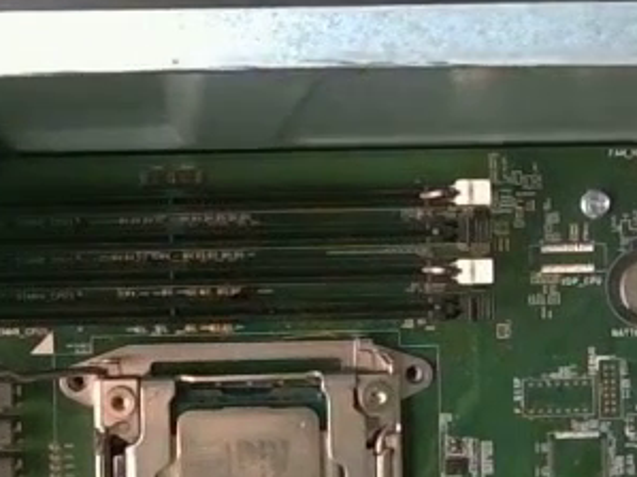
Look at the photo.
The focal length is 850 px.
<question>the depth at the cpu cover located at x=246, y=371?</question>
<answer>9.2 inches</answer>
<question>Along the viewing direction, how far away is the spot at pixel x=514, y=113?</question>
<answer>7.9 inches</answer>
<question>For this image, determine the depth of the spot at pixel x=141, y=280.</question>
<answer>9.1 inches</answer>
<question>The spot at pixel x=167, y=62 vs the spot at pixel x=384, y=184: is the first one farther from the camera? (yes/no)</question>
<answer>no</answer>
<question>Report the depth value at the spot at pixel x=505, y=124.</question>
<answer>8.4 inches</answer>
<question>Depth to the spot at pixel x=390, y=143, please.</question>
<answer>9.3 inches</answer>
